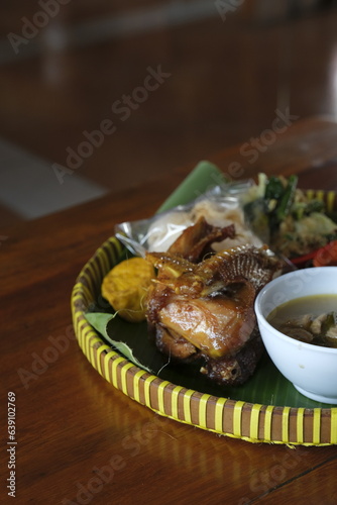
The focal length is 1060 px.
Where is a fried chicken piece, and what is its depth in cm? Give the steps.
Pixel: (210, 308)
Edges: (207, 375), (214, 255)
Size in the image = √((214 − 207)² + (375 − 255)²) = 120 px
Physical size ≈ 9.7 cm
Distance = focal length × physical size / size in the image = 1060 × 9.7 / 120 = 85.7 cm
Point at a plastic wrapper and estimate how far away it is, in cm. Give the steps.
Pixel: (188, 215)
Edges: (119, 239), (241, 208)
Size in the image = √((241 − 119)² + (239 − 208)²) = 126 px
Physical size ≈ 12.4 cm
Distance = focal length × physical size / size in the image = 1060 × 12.4 / 126 = 104.3 cm
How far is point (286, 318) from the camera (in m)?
0.85
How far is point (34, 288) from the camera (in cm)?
103.2
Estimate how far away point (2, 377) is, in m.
0.90
